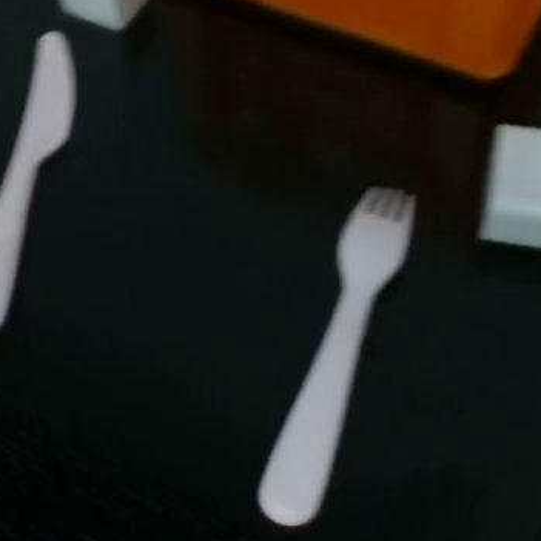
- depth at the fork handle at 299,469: 13.7 inches
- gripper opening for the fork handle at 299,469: 0.8 inches
